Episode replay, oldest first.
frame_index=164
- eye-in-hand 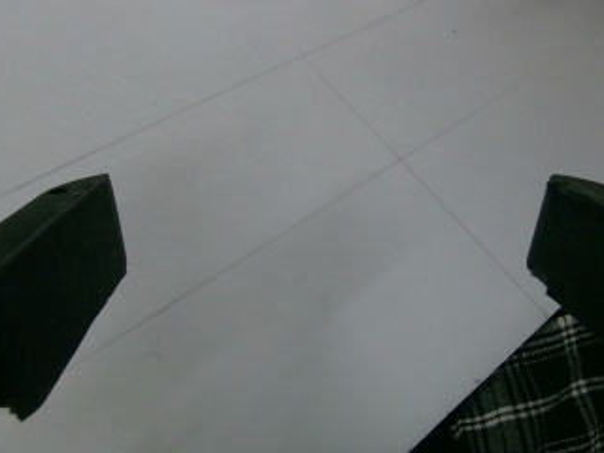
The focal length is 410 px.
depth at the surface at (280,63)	254 mm
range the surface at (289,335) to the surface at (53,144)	158 mm
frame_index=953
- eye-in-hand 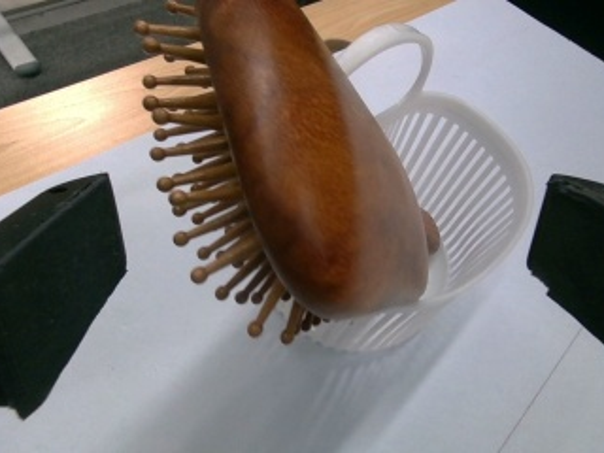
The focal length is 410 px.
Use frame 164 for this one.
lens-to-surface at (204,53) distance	252 mm
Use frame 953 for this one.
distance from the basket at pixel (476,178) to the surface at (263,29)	198 mm
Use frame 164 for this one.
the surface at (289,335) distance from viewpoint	183 mm
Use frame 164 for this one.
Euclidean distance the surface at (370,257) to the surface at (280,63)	136 mm
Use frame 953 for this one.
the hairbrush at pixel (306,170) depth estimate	62 mm
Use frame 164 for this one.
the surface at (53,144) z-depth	214 mm
